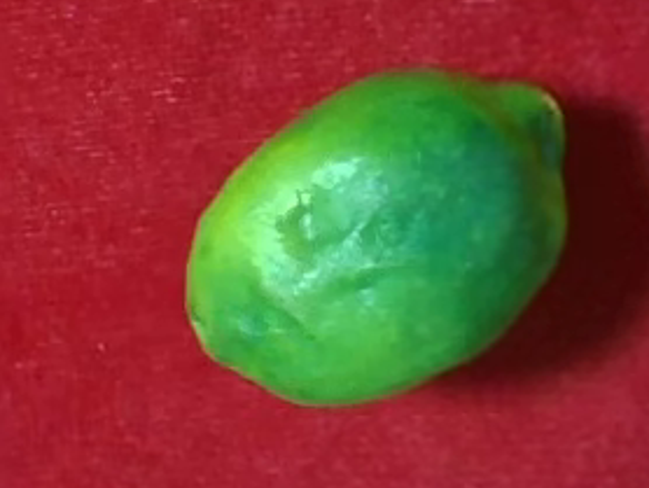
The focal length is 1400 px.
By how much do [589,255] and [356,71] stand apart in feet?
0.222

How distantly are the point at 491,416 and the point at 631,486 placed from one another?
1.39 inches

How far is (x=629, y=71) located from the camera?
309 mm

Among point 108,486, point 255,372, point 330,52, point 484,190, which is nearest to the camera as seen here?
point 484,190

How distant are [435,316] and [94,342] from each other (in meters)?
0.116

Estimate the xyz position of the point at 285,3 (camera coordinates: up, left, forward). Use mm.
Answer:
(56, 9, 325)

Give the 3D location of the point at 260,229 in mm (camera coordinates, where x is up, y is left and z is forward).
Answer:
(3, 13, 275)

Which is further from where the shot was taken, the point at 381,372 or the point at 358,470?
the point at 358,470

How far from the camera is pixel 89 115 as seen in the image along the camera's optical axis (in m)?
0.341

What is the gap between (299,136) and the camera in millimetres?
277

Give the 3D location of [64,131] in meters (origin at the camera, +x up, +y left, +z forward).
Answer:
(0.028, 0.064, 0.344)

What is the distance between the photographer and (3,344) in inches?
14.11

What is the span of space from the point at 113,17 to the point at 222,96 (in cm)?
3.3

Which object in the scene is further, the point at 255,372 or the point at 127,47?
the point at 127,47

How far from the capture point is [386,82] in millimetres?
279

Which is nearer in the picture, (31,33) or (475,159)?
(475,159)

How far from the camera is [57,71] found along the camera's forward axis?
0.341 m

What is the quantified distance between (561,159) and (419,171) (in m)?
0.040

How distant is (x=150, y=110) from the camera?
338 mm

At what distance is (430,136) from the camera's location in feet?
0.872

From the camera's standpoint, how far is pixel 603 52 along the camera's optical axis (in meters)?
0.309

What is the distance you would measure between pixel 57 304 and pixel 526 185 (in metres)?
0.137

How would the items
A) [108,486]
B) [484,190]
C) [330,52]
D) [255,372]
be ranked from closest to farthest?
1. [484,190]
2. [255,372]
3. [330,52]
4. [108,486]
